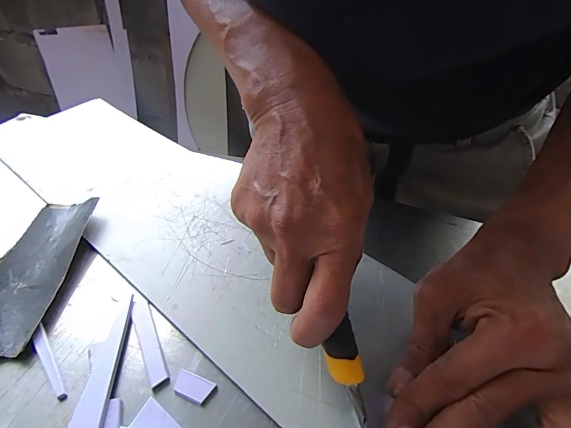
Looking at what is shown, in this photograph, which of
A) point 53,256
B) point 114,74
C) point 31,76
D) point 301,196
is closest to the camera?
point 301,196

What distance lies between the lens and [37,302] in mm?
254

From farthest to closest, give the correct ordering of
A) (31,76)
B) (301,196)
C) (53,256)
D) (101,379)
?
(31,76) → (53,256) → (101,379) → (301,196)

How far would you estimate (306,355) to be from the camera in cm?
23.4

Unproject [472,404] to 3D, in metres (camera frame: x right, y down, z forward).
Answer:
(0.092, 0.095, 0.187)

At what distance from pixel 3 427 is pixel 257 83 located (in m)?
0.244

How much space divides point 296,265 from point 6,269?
22.5 cm

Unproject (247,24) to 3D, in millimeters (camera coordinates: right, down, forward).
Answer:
(-25, -121, 237)

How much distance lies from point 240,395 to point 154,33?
110.7cm

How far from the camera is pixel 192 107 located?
1041mm

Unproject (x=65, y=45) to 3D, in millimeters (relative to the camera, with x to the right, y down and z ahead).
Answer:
(-732, -561, 1207)

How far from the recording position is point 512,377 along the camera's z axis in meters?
0.184

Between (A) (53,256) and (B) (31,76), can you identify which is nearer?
(A) (53,256)

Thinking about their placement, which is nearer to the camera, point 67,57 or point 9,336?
point 9,336

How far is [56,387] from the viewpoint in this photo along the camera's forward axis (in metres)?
0.217

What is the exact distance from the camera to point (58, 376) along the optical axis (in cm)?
22.2

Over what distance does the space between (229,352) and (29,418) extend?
0.116 meters

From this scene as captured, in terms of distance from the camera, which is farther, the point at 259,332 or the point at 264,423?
the point at 259,332

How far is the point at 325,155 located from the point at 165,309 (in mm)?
154

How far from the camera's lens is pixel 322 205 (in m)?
0.193

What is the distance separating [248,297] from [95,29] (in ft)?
4.020

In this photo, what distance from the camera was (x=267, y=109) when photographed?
0.718 ft

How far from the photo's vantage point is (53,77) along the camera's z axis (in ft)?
4.215
